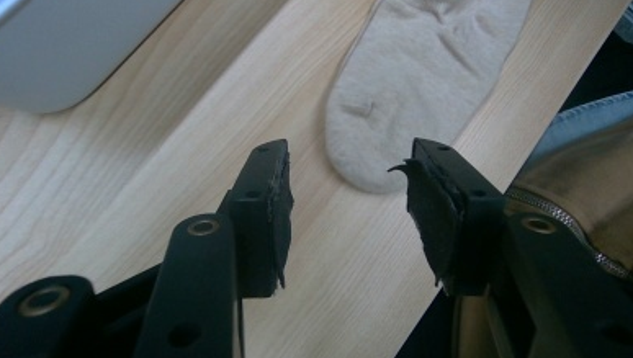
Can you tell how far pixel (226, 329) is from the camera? Roughly 0.051 m
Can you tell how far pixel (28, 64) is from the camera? Roughly 0.144 m
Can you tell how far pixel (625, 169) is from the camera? Roughly 0.226 m
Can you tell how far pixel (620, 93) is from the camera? Roughly 0.289 m
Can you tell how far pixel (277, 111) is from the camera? Roughly 0.204 m
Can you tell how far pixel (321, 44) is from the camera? Roughly 0.211 m
